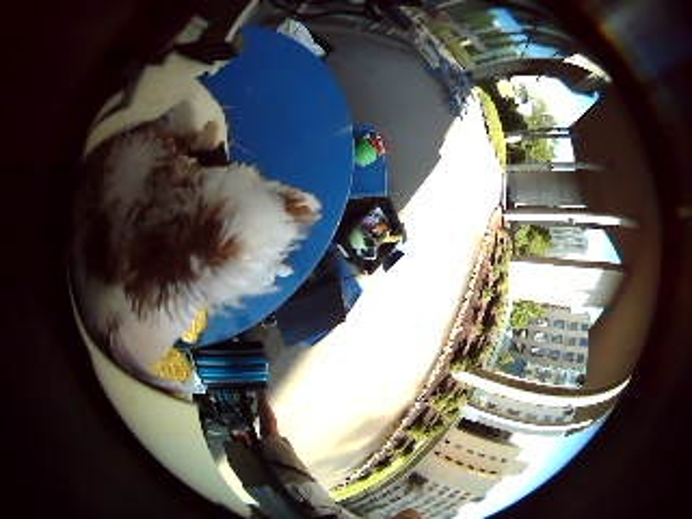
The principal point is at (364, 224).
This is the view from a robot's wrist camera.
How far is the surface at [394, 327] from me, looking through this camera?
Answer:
178 centimeters
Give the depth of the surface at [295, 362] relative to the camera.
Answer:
102 centimeters
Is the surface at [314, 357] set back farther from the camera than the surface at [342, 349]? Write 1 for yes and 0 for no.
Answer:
0
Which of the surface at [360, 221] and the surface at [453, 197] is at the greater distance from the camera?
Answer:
the surface at [453, 197]
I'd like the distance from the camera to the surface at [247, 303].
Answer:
33 centimeters
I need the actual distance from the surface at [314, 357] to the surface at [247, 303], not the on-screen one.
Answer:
114 centimeters
